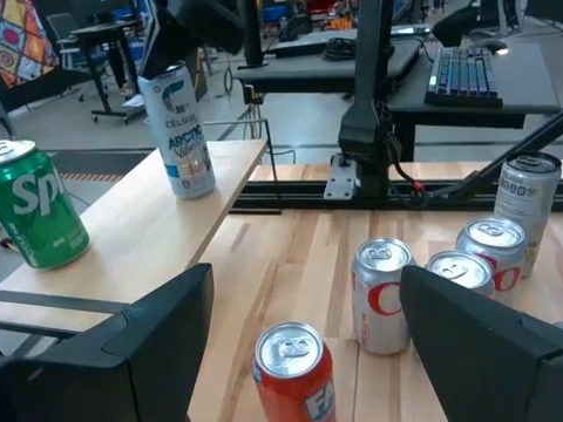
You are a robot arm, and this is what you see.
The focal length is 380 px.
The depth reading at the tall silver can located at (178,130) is 16.8 inches.
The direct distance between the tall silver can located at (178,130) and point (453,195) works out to 17.6 inches.
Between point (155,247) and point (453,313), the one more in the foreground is point (453,313).
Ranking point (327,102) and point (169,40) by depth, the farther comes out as point (327,102).
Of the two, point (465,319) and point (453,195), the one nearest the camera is point (465,319).
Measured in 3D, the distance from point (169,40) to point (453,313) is 14.4 inches.
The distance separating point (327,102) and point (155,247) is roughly 141.6 inches.
